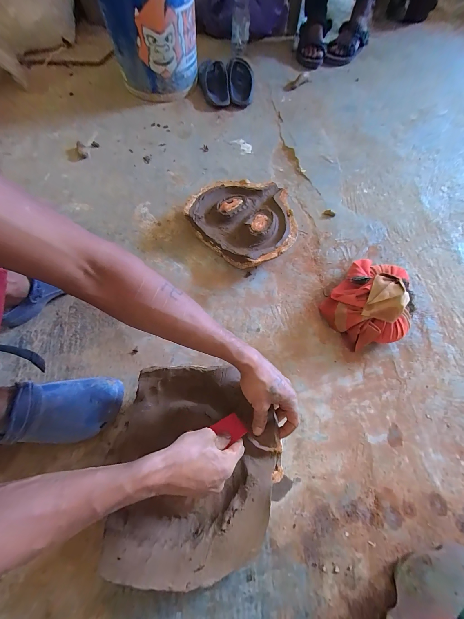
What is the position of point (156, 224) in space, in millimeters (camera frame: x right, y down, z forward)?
(-202, -227, 629)

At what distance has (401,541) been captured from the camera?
0.41 meters

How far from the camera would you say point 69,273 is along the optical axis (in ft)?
0.82

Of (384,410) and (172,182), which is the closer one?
(384,410)

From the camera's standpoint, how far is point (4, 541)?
0.23 meters

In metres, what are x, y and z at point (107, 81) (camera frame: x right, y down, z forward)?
(-0.456, -0.836, 0.860)

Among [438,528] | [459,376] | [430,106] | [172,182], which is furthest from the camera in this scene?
[430,106]

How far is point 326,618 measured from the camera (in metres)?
0.36

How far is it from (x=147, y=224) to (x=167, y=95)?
51.5 cm

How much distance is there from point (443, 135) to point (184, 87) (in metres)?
0.89

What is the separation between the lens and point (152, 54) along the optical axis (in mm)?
710

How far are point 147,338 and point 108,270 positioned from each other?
0.905 feet

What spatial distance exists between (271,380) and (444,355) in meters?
0.45

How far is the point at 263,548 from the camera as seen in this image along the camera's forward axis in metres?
0.39

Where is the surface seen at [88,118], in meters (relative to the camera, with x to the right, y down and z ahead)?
(-0.481, -0.636, 0.783)

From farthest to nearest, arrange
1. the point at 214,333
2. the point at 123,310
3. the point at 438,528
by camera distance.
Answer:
the point at 438,528
the point at 214,333
the point at 123,310

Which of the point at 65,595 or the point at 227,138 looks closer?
the point at 65,595

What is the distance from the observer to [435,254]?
2.048 ft

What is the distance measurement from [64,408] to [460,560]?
25.24 inches

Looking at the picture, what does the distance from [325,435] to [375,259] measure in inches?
17.91

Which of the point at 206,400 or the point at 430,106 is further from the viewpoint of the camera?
the point at 430,106

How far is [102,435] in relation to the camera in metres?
0.45

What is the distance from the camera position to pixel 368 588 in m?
0.38
